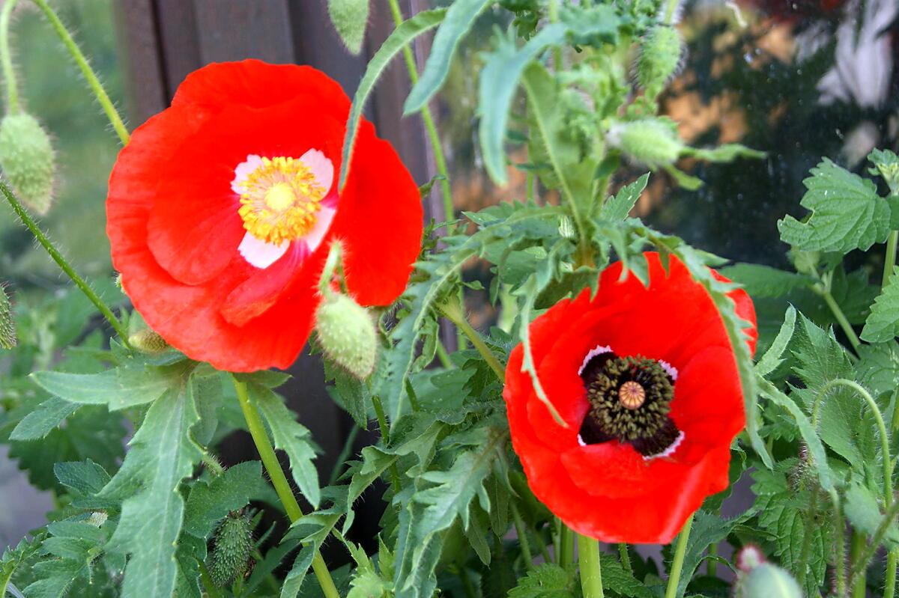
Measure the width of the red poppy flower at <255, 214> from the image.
around 70mm
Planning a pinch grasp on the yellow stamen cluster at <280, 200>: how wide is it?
around 23mm
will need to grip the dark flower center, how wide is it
around 26mm
